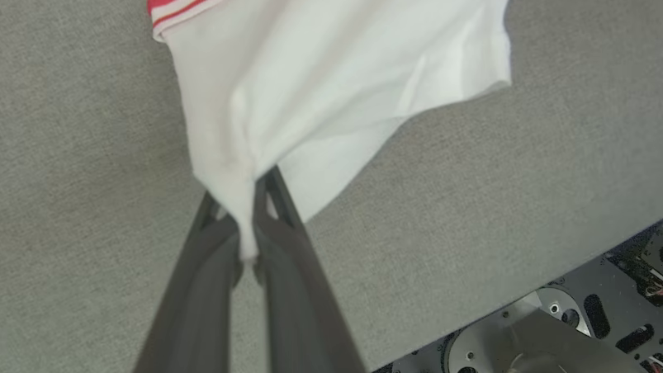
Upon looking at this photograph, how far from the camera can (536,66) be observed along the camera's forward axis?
10.07 inches

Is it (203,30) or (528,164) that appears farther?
(528,164)

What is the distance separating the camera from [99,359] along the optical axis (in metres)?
0.23

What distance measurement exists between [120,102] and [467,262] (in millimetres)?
228

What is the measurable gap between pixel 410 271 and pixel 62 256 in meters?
0.20

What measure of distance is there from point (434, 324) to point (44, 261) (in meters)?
0.24

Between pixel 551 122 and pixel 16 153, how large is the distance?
0.31 metres

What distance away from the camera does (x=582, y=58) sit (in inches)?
10.33

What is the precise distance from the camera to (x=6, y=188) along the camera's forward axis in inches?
7.72

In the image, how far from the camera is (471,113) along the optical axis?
0.25 meters

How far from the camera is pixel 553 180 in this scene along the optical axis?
0.28m

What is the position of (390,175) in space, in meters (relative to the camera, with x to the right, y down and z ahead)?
(0.033, -0.007, 0.245)

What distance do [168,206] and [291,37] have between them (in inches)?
5.53

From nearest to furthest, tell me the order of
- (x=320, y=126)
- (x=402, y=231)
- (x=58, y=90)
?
(x=320, y=126) → (x=58, y=90) → (x=402, y=231)

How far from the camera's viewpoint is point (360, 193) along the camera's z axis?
0.793 feet

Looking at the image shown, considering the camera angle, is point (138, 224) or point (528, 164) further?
point (528, 164)

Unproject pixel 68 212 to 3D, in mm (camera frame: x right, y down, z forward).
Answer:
(-145, 16, 205)

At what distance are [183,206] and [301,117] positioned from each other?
138mm

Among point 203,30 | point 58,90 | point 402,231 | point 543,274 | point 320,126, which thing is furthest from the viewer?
point 543,274

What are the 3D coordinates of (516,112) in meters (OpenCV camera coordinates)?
(0.108, -0.044, 0.258)

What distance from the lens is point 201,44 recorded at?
15.9 cm

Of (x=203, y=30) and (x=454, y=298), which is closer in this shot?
(x=203, y=30)

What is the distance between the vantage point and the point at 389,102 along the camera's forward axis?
0.13m
